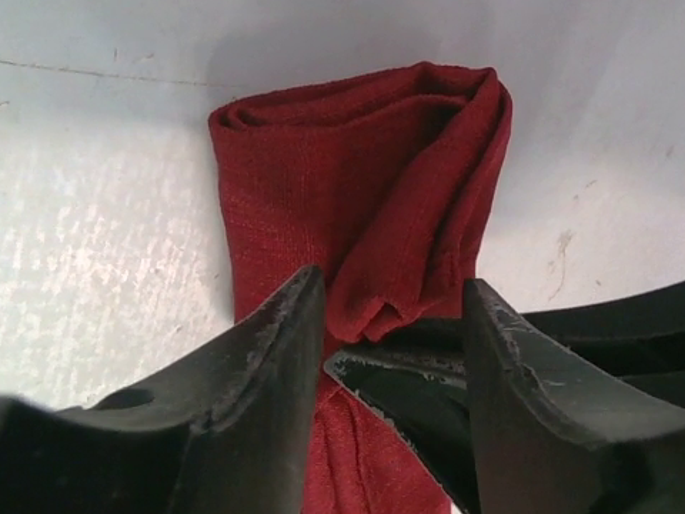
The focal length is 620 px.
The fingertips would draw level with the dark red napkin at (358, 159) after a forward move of 0.03 m.
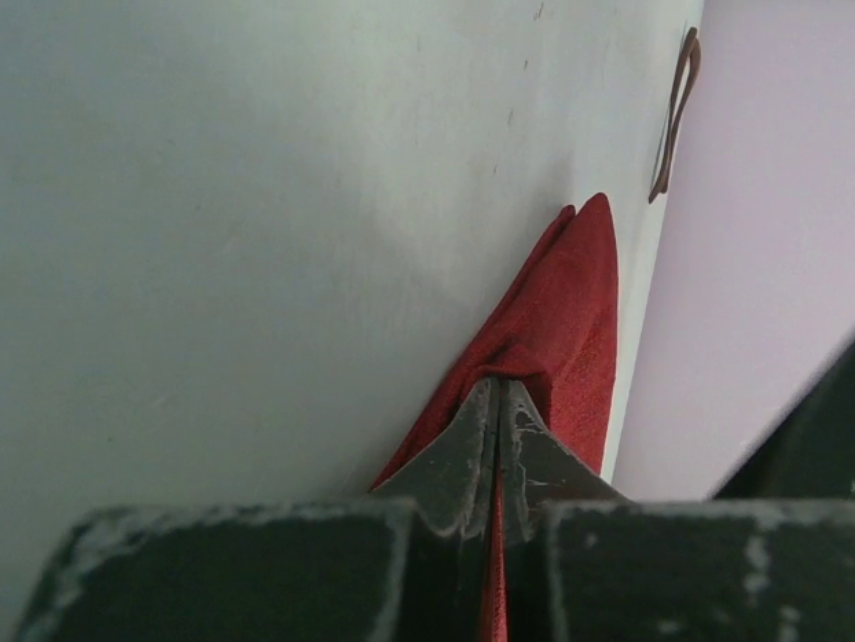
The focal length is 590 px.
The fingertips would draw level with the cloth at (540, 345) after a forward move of 0.02 m.
